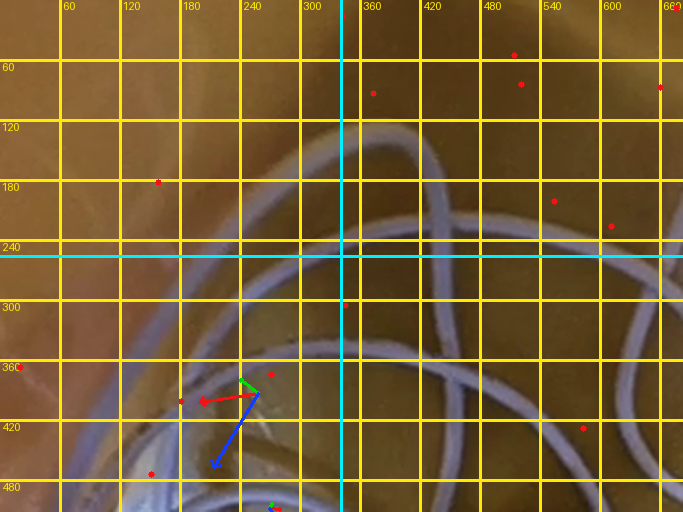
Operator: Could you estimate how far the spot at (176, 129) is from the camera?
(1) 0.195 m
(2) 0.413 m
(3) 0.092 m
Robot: (3) 0.092 m
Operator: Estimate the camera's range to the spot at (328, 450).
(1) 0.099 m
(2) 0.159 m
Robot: (1) 0.099 m
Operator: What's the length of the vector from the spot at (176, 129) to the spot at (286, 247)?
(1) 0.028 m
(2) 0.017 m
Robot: (2) 0.017 m
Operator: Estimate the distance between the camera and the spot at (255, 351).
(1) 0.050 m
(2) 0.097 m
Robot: (2) 0.097 m
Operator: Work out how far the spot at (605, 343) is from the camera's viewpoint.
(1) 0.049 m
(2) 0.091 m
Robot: (2) 0.091 m
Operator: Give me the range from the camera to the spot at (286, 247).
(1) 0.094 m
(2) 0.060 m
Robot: (1) 0.094 m
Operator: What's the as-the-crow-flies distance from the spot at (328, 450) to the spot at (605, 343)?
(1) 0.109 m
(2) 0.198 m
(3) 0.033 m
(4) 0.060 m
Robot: (3) 0.033 m
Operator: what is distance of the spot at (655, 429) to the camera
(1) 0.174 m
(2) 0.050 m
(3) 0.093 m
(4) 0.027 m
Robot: (3) 0.093 m
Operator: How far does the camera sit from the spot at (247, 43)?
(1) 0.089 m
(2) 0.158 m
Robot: (1) 0.089 m
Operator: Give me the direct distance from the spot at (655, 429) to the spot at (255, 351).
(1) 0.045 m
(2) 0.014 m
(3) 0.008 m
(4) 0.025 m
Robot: (1) 0.045 m
